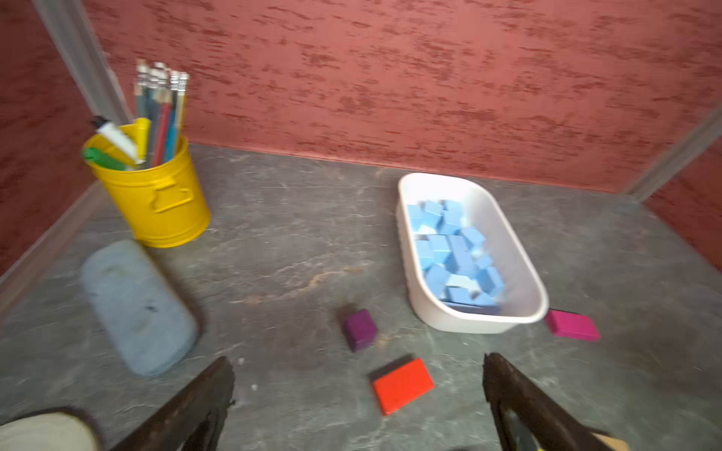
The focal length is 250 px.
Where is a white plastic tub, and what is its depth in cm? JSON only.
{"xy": [522, 301], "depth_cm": 32.9}
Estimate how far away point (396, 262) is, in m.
0.385
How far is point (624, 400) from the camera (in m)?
0.306
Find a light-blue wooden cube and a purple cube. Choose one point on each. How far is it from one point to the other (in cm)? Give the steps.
Light-blue wooden cube: at (437, 240), depth: about 38.3 cm
Purple cube: at (359, 327), depth: about 27.9 cm
Gap across the image: about 14.5 cm
Depth gap = 38.3 - 27.9 = 10.4 cm
Total distance = sqrt(gap across the image^2 + depth gap^2) = sqrt(14.5^2 + 10.4^2) = 17.8 cm
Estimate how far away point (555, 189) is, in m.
0.608
